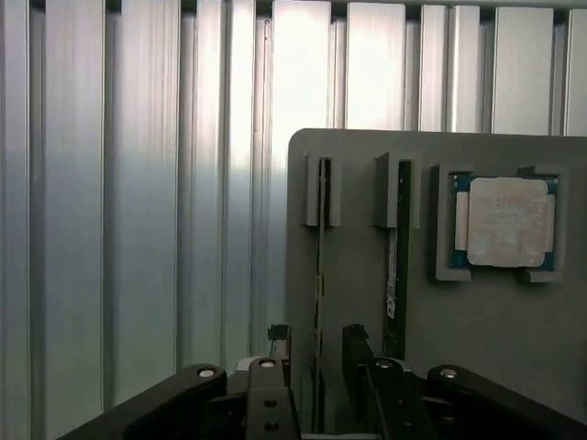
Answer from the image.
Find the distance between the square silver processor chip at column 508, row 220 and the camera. 0.173 m
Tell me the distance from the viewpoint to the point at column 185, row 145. 0.192 m
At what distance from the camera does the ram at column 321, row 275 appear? 0.179 m
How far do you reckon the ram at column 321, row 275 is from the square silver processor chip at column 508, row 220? 0.094 m
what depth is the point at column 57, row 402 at 0.193 m
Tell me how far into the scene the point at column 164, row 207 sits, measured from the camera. 0.192 m
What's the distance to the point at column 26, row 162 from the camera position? 0.191 m
